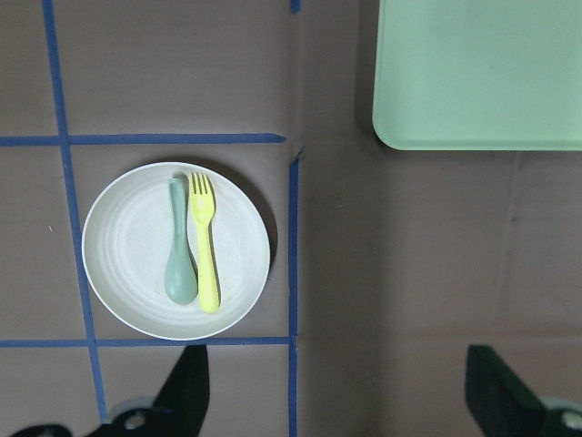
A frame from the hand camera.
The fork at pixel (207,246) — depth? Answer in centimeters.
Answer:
47.9 centimeters.
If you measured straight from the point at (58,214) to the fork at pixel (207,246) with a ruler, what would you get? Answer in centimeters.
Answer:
17.5 centimeters.
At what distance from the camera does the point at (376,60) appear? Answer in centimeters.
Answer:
43.1 centimeters.
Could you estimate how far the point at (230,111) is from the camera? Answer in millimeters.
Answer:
447 millimeters.
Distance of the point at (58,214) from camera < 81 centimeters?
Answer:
Yep.
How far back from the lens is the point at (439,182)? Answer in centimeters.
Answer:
46.4 centimeters.
